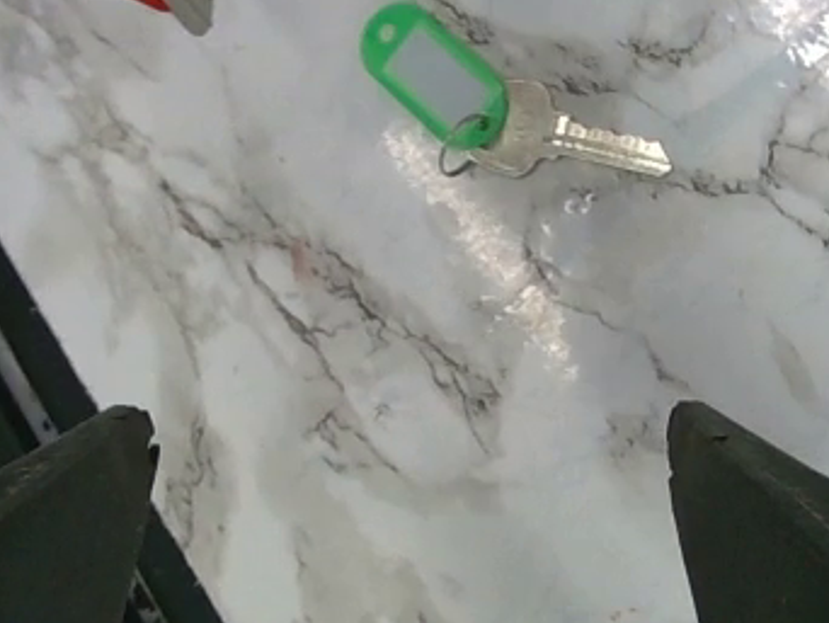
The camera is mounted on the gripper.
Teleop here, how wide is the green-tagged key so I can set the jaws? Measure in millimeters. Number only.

22

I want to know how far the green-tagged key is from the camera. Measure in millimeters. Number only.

252

